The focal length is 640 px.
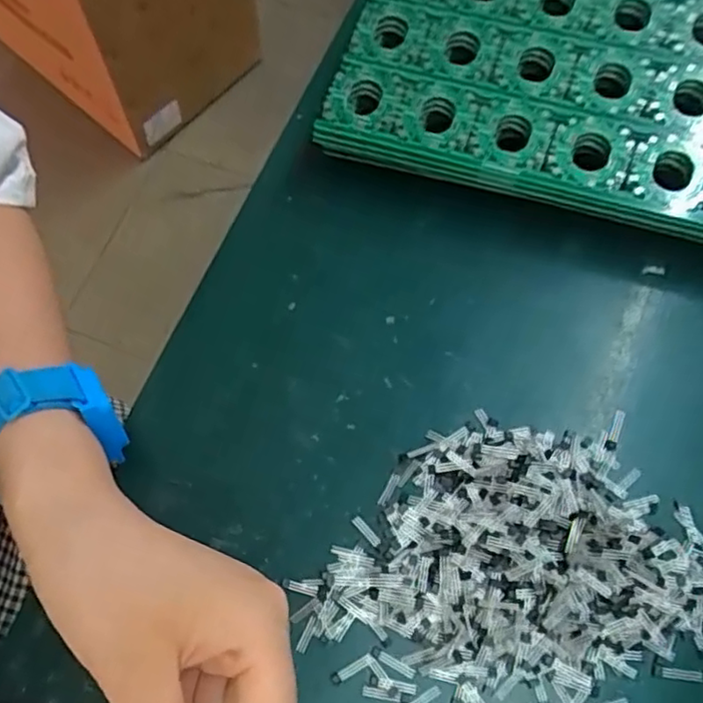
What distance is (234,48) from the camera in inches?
47.99

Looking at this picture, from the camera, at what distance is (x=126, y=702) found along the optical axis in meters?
0.176

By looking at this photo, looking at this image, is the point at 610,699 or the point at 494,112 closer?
the point at 610,699

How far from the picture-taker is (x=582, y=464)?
272 millimetres

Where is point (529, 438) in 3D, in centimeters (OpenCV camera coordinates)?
(7.3, 3.8, 27.3)

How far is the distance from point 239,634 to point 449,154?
22.6cm

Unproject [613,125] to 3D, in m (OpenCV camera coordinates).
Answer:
(0.111, -0.093, 0.318)

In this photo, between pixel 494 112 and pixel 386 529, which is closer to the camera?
pixel 386 529

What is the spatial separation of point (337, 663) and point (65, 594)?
0.358ft

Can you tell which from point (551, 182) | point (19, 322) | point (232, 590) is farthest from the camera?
point (551, 182)

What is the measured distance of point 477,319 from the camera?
1.000 feet

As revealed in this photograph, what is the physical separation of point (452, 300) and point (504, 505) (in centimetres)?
10.0

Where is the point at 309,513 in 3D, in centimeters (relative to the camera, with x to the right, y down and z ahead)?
(-1.8, 6.9, 26.1)

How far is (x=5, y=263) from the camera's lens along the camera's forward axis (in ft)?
0.913

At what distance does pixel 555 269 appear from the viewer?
320 mm

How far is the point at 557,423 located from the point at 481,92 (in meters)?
0.154

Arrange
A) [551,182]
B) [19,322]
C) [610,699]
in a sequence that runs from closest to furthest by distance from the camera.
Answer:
[610,699], [19,322], [551,182]

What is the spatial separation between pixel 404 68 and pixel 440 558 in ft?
0.738

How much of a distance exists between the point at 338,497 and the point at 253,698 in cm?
10.0

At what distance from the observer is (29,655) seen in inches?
8.94

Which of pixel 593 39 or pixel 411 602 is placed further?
pixel 593 39

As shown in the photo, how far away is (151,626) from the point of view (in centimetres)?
17.9

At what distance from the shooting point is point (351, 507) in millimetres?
262
